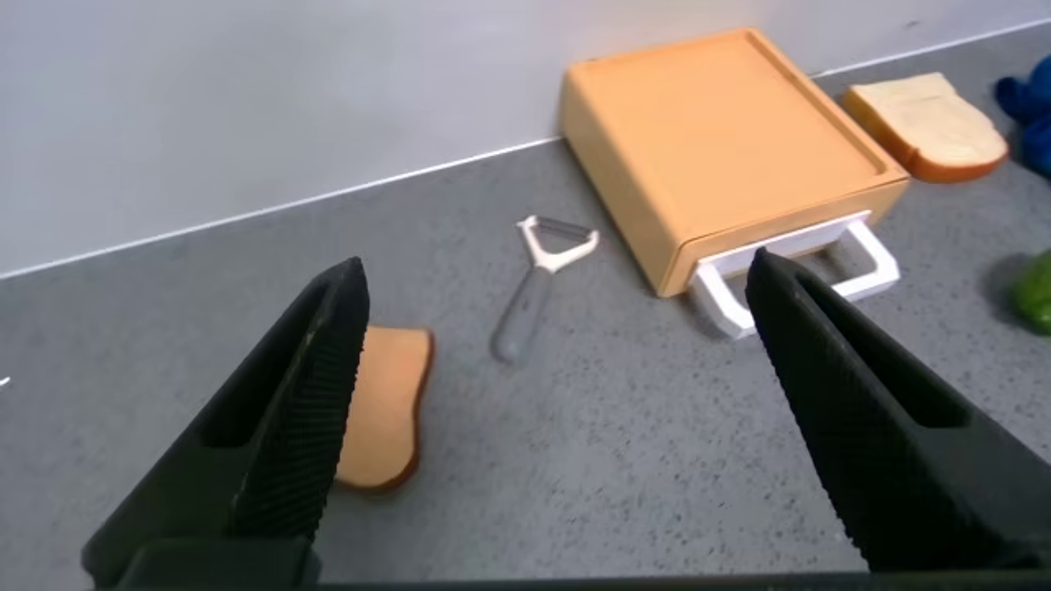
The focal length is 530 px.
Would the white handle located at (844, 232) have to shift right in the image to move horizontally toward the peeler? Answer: no
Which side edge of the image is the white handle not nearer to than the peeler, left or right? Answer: left
